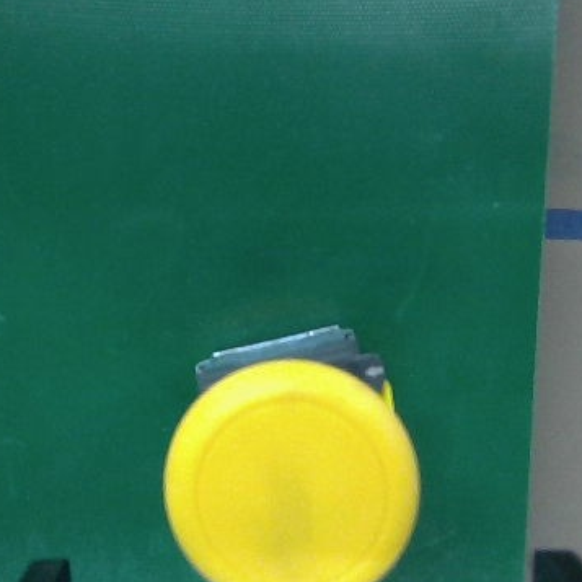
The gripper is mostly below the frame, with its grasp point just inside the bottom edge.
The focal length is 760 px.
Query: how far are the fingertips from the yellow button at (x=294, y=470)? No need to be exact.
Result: About 3 centimetres.
